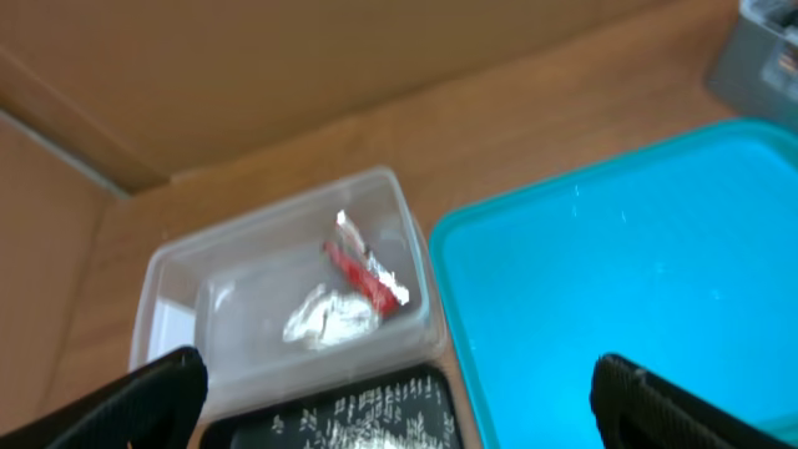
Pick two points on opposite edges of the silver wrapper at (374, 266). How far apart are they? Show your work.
Actual size: about 12.9 cm
Opposite edges: (337, 220), (405, 304)
Size in pixels = sqrt((405 - 337)^2 + (304 - 220)^2) = 108 px
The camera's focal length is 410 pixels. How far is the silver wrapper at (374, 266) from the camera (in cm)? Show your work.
Depth = focal length * actual size / size in pixels = 410 * 12.9 / 108 = 49.0 cm
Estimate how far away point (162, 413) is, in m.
0.079
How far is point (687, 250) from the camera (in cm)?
41.3
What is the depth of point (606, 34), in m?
0.608
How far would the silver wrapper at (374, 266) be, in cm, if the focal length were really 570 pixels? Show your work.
Depth = focal length * actual size / size in pixels = 570 * 12.9 / 108 = 68.1 cm
